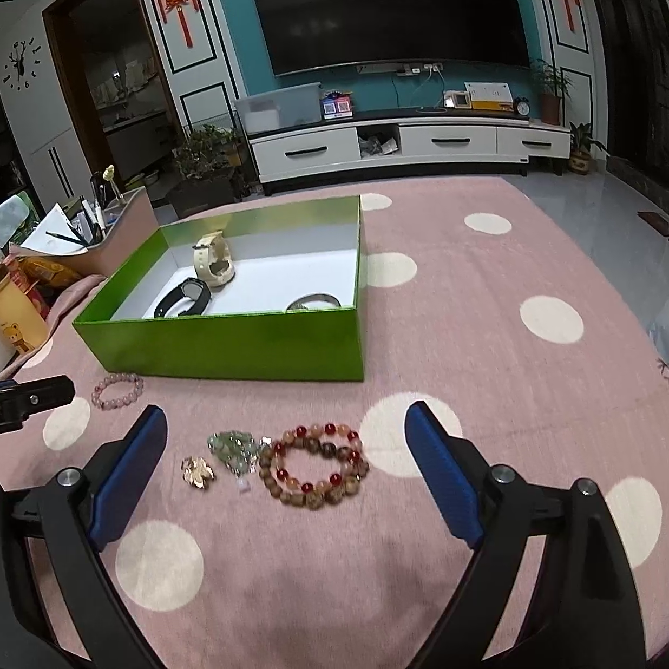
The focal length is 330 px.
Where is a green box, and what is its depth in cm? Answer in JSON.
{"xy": [261, 345], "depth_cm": 24.6}
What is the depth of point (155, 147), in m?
3.233
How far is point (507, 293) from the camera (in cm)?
28.6
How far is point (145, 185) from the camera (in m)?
3.140
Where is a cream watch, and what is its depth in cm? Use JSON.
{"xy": [212, 262], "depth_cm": 39.6}
